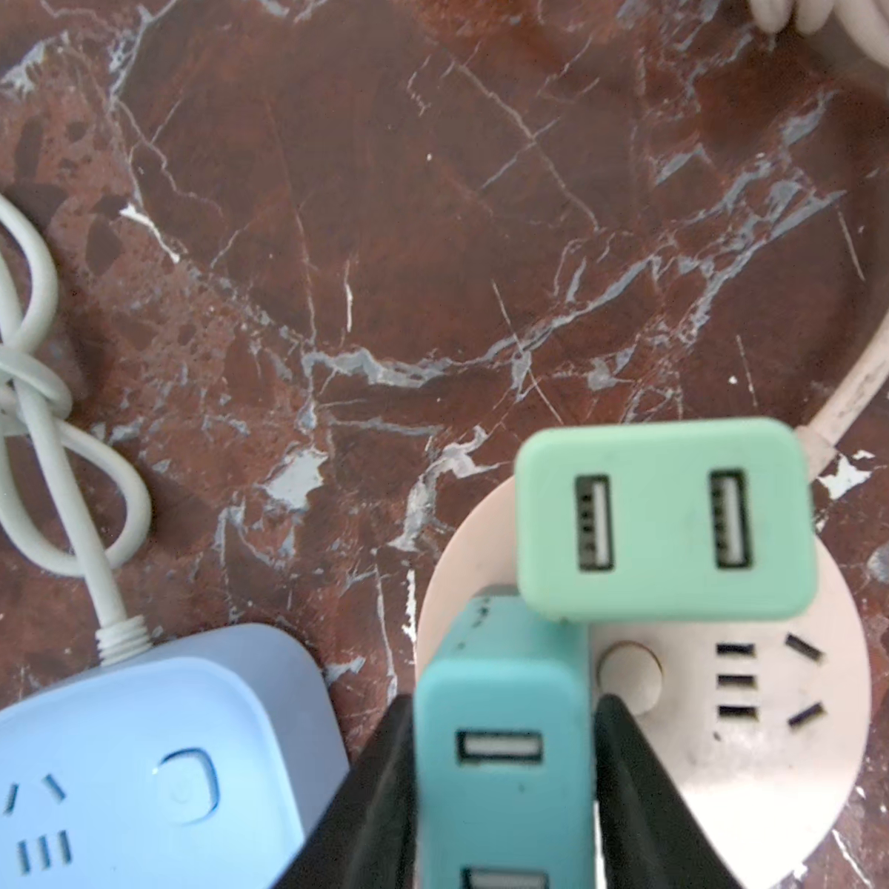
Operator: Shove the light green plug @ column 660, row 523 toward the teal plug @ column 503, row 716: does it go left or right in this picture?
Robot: Left
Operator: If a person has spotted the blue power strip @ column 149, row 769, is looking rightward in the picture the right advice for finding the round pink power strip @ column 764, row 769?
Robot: Yes
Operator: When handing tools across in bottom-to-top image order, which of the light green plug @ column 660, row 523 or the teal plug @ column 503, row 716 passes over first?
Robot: The teal plug
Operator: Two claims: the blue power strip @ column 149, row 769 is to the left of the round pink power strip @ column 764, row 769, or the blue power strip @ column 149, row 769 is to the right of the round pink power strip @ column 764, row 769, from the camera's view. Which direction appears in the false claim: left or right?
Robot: Right
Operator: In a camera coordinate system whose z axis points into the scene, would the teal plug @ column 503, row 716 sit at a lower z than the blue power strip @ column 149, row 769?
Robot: Yes
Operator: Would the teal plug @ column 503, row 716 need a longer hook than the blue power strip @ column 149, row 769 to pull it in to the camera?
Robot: No
